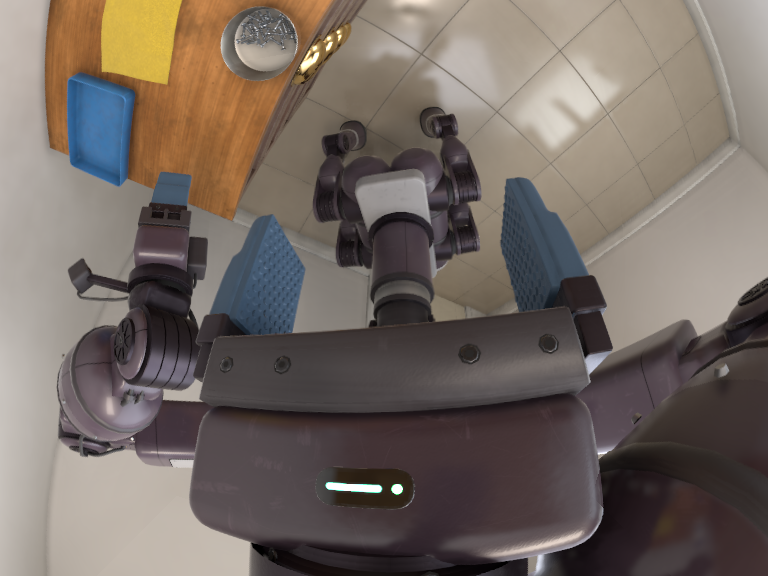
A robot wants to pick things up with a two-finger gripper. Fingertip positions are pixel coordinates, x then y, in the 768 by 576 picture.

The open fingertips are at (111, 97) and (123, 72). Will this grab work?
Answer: Yes

